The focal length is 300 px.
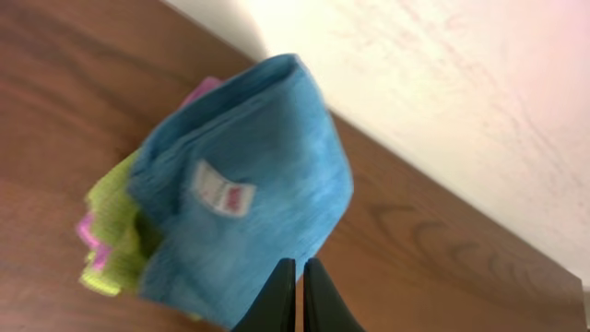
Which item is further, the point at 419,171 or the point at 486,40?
the point at 419,171

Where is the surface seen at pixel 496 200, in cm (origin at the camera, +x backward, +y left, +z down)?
(-60.2, -40.5, 7.0)

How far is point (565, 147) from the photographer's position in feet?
1.392

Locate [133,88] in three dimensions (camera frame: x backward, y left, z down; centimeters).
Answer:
(-27.2, 14.9, -7.1)

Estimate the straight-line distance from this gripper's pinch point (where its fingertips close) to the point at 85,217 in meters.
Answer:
0.216

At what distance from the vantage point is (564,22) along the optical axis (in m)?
0.278

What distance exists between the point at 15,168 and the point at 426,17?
0.378m

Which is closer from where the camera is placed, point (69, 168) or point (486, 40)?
point (69, 168)

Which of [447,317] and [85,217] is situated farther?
[447,317]

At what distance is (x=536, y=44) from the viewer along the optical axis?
30.1 centimetres

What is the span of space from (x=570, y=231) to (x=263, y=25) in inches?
30.95

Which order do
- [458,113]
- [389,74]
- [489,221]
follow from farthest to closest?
[489,221] → [458,113] → [389,74]

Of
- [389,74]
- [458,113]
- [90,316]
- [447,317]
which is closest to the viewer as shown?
[90,316]

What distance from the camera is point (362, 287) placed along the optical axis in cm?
38.4

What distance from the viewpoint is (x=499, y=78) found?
347 mm

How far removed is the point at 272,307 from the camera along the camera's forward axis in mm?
62

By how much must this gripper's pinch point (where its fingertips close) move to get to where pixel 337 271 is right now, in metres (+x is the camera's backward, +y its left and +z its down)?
(-0.272, -0.051, 0.095)

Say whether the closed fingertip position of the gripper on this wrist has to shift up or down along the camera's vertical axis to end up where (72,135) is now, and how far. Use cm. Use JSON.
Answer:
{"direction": "up", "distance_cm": 5.9}

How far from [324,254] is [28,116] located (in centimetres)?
30.9

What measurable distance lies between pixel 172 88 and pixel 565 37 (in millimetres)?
387

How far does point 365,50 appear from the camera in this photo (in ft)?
1.161

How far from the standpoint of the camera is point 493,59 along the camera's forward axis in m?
0.327

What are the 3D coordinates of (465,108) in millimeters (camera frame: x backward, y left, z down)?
(-400, -226, -78)

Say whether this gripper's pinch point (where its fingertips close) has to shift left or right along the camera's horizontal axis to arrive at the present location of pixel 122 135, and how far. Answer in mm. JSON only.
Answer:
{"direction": "left", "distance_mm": 151}

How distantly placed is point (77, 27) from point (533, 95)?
1.595 ft

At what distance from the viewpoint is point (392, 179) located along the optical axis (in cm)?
46.3

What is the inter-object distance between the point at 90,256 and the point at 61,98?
12.9cm
